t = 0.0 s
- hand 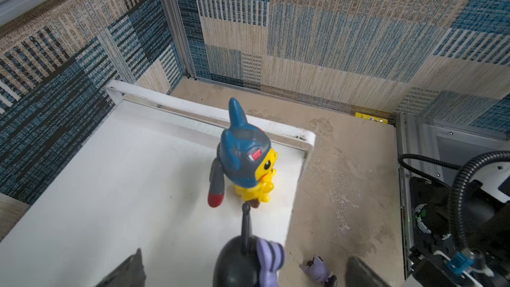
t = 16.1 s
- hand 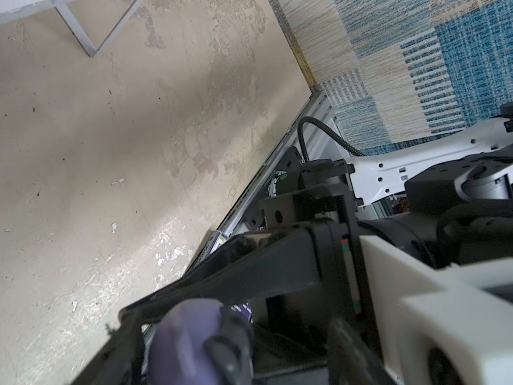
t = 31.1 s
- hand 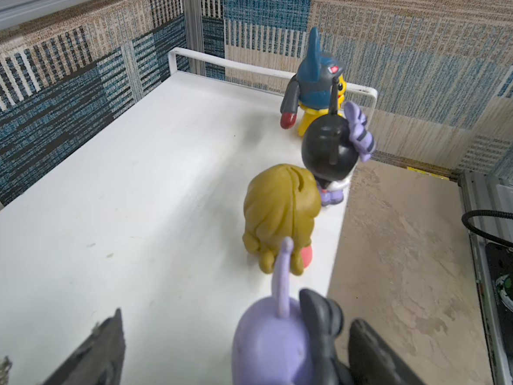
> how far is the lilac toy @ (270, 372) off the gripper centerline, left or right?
Estimate: 1.0 centimeters to the right.
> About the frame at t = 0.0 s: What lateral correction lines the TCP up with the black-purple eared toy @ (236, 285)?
0.3 centimeters to the left, more or less.
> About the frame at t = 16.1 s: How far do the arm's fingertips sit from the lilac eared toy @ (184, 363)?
About 1.9 centimeters.
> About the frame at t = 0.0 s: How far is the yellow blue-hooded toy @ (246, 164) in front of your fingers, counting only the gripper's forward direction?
Around 4.4 centimeters forward.
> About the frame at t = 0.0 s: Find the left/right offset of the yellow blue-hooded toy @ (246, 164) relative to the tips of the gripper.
Around 0.2 centimeters to the right.
